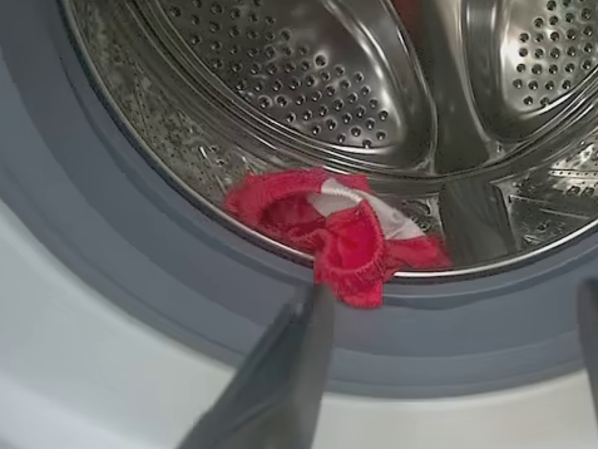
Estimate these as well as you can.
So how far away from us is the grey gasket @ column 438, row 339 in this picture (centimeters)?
29.2 cm.

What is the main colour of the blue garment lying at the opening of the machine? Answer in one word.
Red

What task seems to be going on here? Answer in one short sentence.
A gripper seems to be loading or unloading laundry at a washing machine.

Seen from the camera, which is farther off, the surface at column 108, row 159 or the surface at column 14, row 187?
The surface at column 108, row 159.

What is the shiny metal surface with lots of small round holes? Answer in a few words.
The inside of a washing machine drum

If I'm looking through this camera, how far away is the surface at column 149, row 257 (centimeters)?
26.4 cm.

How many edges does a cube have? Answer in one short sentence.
A cube has twelve edges.

